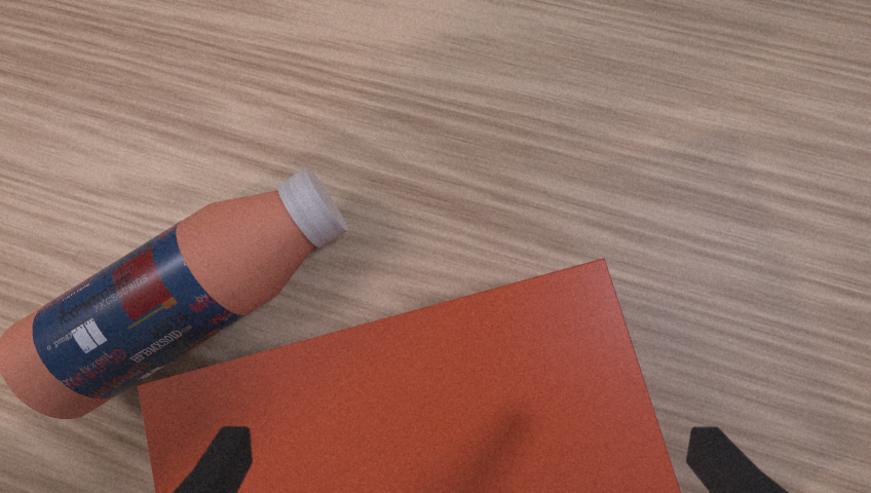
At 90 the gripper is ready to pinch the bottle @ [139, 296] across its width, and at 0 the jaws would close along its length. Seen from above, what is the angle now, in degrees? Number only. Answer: 32
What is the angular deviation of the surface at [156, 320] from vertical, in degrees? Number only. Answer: 57
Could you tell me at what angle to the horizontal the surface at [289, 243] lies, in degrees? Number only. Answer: 50
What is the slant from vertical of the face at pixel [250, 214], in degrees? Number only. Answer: 64
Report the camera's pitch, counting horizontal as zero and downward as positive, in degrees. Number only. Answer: 81
